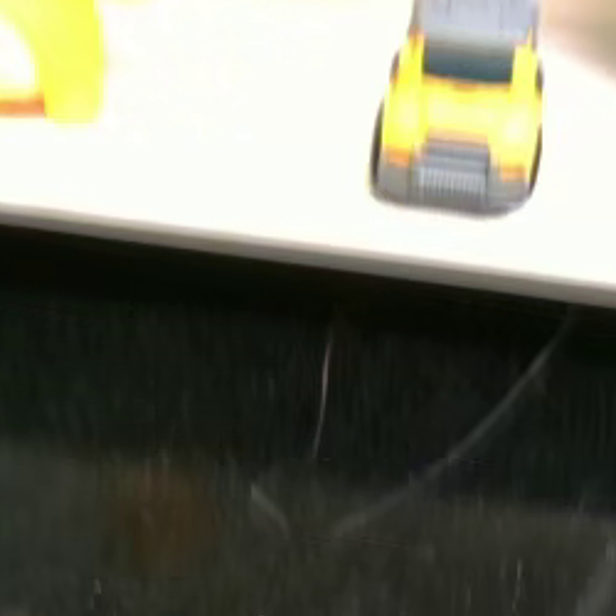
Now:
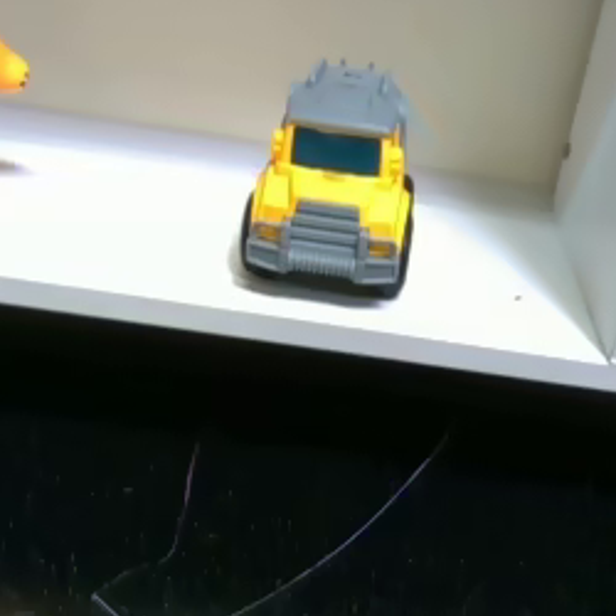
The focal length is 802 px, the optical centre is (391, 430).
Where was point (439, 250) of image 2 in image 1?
[570, 135]
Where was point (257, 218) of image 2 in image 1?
[388, 143]
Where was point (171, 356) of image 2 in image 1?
hidden
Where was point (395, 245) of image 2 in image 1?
[525, 164]
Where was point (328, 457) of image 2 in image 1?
[453, 345]
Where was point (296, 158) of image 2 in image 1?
[427, 74]
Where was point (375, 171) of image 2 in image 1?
[507, 82]
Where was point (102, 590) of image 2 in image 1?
[258, 484]
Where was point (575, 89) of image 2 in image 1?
out of view
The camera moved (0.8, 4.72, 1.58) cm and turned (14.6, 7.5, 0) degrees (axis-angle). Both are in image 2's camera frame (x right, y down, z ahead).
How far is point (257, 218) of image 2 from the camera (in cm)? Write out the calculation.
Same point in image 1: (388, 143)
Lens distortion: small
Without the rotation = (388, 143) rotated by (-14.6, -7.5, 0) degrees = (285, 357)
Parallax in y = 357 − 218 = 139 px
Pixels from centre = 357 − 430 = -73 px
Depth = (focal length × move down − pixels from centre × move ahead) / parallax = (802 × 4.72 − (-73) × 1.58) / 139 = (3785.44 − (-115.34)) / 139 = 3900.78 / 139 = 28.1 cm
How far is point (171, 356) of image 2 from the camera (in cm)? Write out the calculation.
Same point in image 1: hidden, so can't triangulate
Depth ≈ 42.9 cm
